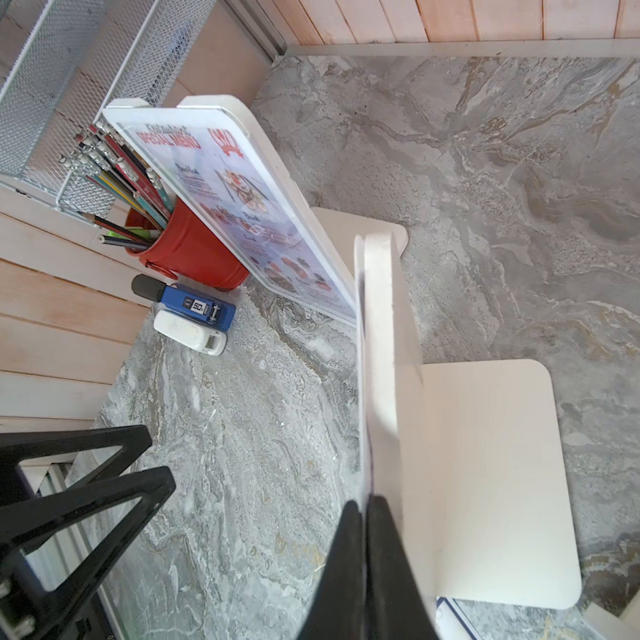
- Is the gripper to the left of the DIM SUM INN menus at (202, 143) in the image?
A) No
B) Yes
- A)
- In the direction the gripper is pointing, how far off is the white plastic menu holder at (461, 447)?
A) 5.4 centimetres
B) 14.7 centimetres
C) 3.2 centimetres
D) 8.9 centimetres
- B)
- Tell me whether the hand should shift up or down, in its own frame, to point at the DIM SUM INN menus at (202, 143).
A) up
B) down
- A)
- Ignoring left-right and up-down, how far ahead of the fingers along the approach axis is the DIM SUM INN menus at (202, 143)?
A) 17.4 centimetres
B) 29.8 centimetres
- A)
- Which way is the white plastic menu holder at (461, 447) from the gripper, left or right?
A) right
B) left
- A)
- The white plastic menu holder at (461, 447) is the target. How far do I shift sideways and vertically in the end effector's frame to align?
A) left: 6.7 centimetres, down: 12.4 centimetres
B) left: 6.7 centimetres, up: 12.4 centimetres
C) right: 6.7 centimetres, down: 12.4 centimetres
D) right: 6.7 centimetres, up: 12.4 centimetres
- C)
